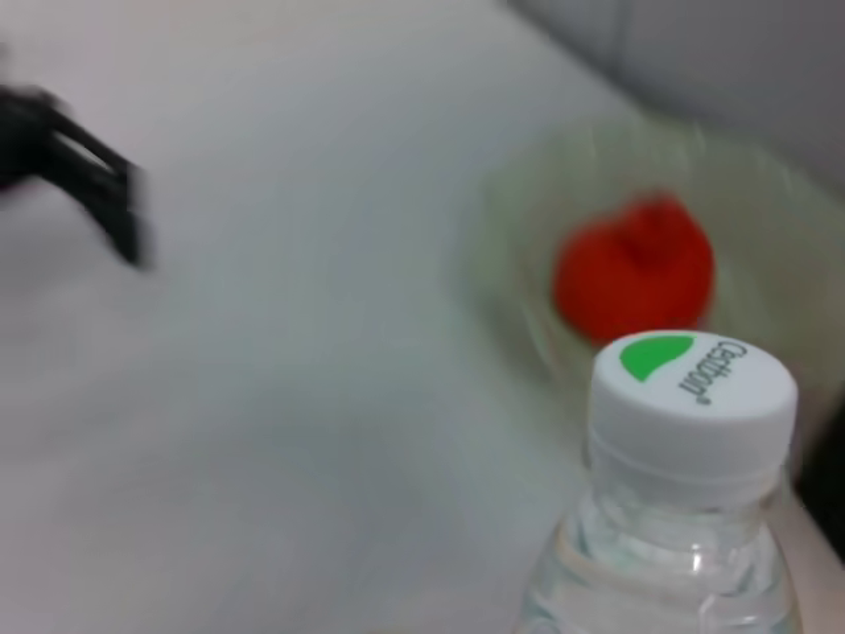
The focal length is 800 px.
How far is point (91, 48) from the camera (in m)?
0.641
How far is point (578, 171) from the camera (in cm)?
51.2
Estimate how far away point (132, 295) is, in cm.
46.5
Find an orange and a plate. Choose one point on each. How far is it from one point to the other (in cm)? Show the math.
Orange: pixel (635, 270), depth ≈ 42.5 cm
Plate: pixel (528, 213), depth ≈ 49.6 cm
Difference across the image ≈ 6.2 cm
Depth difference = 49.6 - 42.5 = 7.1 cm
Straight-line distance = √(difference across the image² + depth difference²) = √(6.2² + 7.1²) = 9.4 cm
